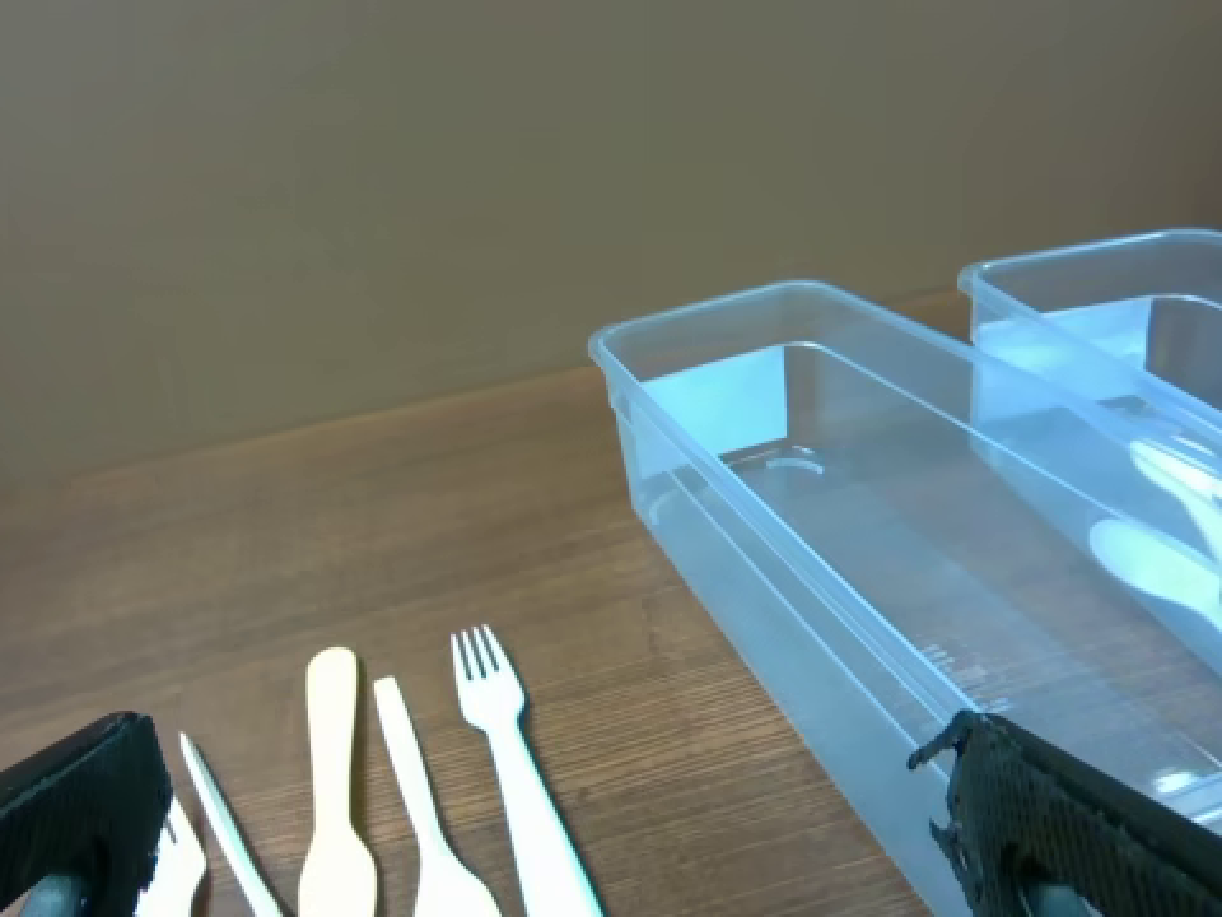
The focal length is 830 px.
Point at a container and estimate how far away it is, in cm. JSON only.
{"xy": [892, 492], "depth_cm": 42.2}
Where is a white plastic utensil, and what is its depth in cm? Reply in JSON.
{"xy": [449, 877], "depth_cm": 27.8}
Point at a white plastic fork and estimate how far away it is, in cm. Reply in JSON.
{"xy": [490, 683], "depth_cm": 35.5}
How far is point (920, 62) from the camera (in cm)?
56.5
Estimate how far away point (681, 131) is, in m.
0.560
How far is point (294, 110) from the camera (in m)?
0.512
